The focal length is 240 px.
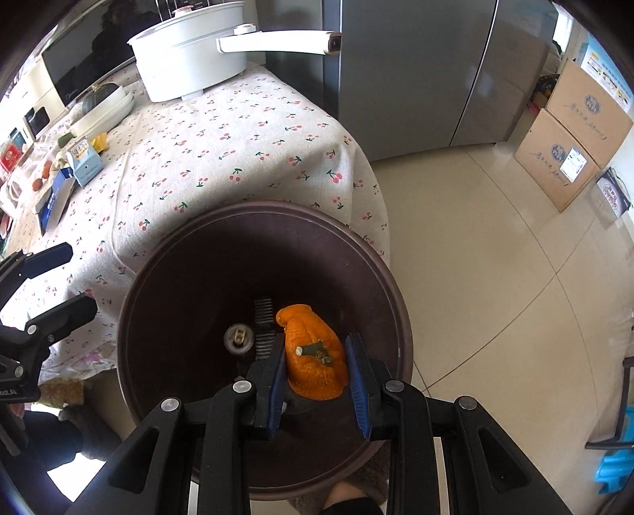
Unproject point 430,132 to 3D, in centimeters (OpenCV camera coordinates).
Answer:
(30.4, -39.9, 52.7)

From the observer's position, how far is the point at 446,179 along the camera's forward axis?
607 mm

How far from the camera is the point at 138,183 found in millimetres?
202

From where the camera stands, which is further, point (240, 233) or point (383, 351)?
point (240, 233)

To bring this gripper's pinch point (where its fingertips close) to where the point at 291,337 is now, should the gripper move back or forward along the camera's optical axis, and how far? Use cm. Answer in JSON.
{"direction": "back", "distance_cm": 2.0}

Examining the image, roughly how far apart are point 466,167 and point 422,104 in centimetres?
32.1

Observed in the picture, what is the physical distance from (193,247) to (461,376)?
0.521 meters

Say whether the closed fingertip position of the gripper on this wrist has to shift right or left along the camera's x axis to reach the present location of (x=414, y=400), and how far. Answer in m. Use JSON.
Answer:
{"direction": "right", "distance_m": 0.030}

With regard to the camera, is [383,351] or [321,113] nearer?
[383,351]

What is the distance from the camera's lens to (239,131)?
9.03 inches

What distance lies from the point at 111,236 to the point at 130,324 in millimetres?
87

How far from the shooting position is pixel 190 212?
194mm

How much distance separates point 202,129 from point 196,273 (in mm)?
185

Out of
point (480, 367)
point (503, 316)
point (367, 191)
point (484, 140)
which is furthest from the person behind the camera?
point (484, 140)

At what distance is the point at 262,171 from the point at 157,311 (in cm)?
17.9

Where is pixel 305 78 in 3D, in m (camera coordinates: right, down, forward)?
(-0.031, -0.472, 0.430)

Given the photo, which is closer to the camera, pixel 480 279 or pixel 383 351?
pixel 383 351

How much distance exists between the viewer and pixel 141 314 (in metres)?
0.193

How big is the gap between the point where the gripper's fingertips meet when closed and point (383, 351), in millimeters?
86

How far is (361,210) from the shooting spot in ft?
0.993

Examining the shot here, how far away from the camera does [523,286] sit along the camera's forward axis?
482 millimetres

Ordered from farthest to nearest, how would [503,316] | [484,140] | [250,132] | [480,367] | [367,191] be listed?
[484,140] > [503,316] > [480,367] > [367,191] > [250,132]

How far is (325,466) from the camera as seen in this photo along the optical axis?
0.144 meters

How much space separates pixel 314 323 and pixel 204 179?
0.172 metres

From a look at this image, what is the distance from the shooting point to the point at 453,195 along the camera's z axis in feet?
1.920

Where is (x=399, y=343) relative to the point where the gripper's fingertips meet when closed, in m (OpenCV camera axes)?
(0.059, 0.012, 0.042)

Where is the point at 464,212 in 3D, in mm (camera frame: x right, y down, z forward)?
(400, -181, 563)
